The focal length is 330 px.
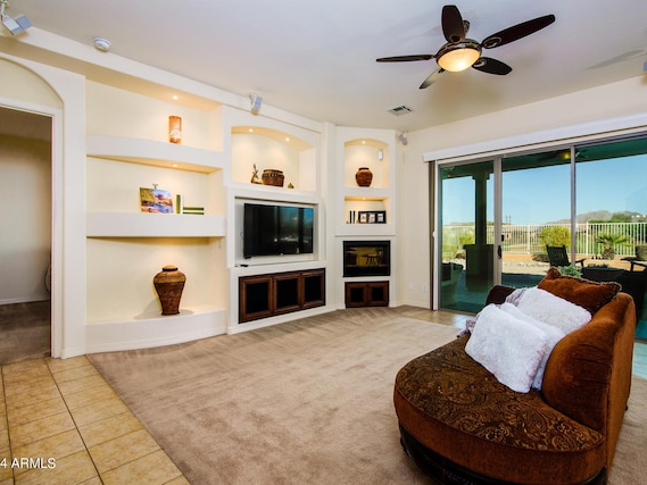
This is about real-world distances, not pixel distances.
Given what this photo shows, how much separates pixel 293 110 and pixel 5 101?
302 centimetres

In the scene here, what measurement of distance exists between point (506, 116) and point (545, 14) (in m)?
2.13

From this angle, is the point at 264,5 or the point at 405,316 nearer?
the point at 264,5

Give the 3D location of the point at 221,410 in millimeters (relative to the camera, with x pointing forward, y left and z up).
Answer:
(2304, 696, -1157)

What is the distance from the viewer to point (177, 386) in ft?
8.82

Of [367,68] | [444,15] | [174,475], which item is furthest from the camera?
[367,68]

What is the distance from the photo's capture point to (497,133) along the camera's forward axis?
462cm

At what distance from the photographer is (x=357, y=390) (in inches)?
99.8

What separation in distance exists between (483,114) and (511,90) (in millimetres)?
829

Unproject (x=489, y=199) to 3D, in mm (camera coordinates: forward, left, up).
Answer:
(4770, -2479, 642)

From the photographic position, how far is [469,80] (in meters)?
3.67

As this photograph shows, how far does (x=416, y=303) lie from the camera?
5579 millimetres

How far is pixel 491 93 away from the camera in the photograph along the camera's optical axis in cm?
401

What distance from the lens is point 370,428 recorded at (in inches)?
79.8

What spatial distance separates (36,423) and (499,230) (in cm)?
520

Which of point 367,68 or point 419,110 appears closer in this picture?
point 367,68

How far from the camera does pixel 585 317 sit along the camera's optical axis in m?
1.72

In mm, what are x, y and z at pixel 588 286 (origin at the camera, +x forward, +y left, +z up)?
(1966, -1654, -277)

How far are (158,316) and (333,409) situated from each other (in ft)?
8.31

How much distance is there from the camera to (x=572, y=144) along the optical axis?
3973mm

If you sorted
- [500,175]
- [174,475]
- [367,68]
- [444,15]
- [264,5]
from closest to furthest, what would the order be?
[174,475]
[444,15]
[264,5]
[367,68]
[500,175]

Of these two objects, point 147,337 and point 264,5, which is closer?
point 264,5

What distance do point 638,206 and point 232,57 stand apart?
4.79 metres
